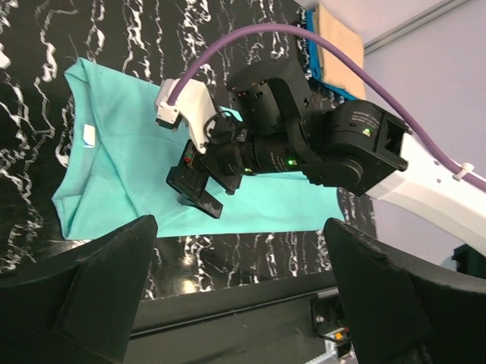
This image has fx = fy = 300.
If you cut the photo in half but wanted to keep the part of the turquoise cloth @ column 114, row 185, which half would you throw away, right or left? right
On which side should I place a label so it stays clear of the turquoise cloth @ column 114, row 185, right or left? right
